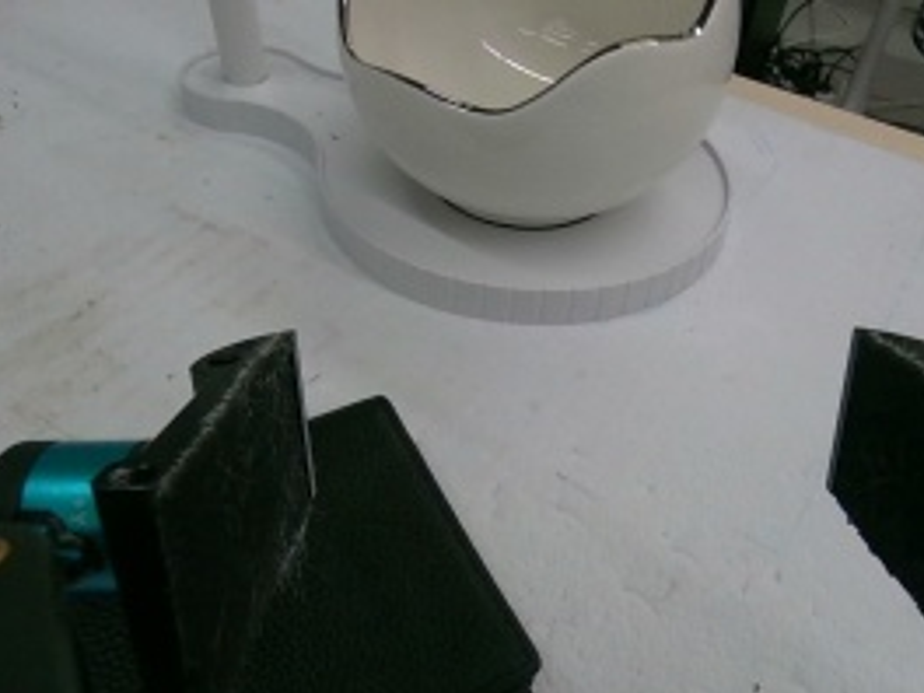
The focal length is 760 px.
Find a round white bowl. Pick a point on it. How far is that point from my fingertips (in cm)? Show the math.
Where the fingertips would meet: pixel (570, 463), depth ≈ 11.2 cm
Round white bowl: pixel (509, 141), depth ≈ 22.4 cm
Ahead = object depth - fingertip depth = 22.4 - 11.2 = 11.2 cm
Right of the fingertips ≈ -0.9 cm
Down from the fingertips ≈ -8.8 cm
Distance = sqrt(ahead^2 + right^2 + down^2) = sqrt(11.2^2 + (-0.9)^2 + (-8.8)^2) = 14.3 cm
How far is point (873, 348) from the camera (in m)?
0.10
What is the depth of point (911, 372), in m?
0.09
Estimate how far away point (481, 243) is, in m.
0.27
